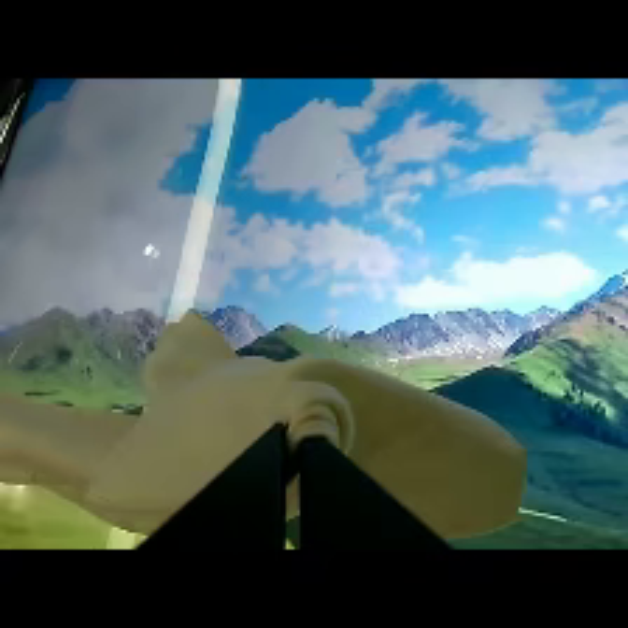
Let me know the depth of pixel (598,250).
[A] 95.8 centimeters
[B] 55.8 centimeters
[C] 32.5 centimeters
[B] 55.8 centimeters
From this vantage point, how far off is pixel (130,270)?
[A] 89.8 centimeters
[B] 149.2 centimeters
[A] 89.8 centimeters
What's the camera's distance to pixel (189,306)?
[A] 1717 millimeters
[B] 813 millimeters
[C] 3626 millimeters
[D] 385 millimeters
[B] 813 millimeters
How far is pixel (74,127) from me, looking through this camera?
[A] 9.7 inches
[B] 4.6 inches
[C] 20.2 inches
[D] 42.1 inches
[D] 42.1 inches
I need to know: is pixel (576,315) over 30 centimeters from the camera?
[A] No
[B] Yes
[B] Yes
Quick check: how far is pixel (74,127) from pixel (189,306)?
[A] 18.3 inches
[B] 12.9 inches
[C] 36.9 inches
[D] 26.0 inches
[A] 18.3 inches
